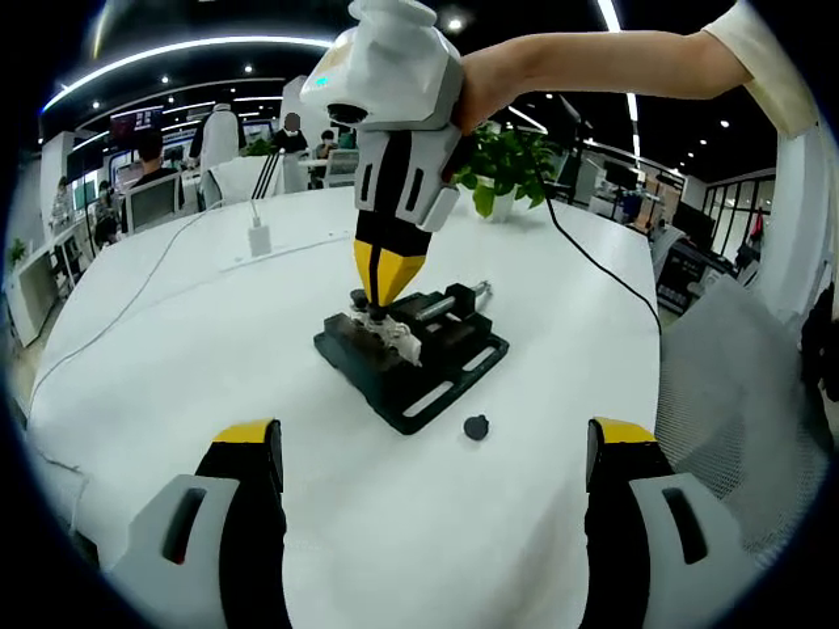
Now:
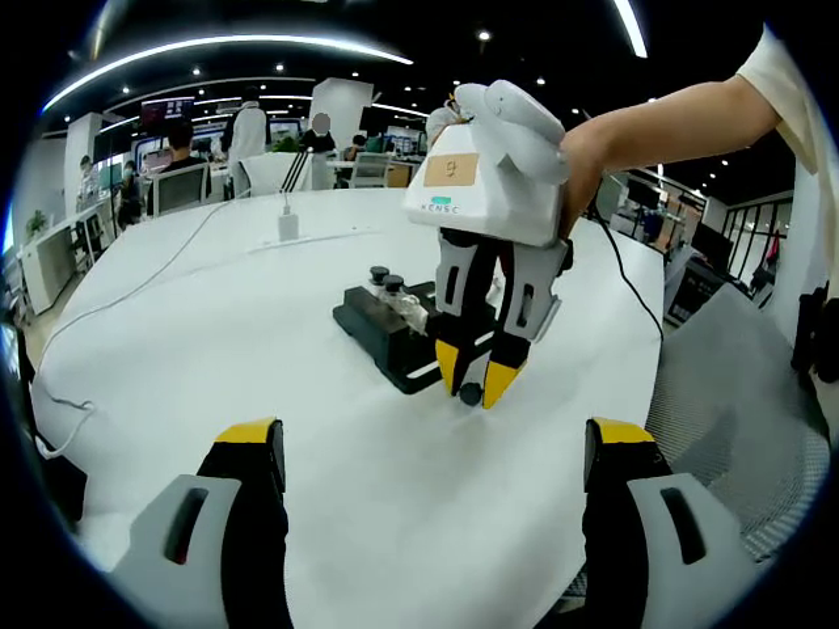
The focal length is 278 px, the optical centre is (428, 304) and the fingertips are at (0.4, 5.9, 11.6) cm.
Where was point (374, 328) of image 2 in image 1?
[363, 362]
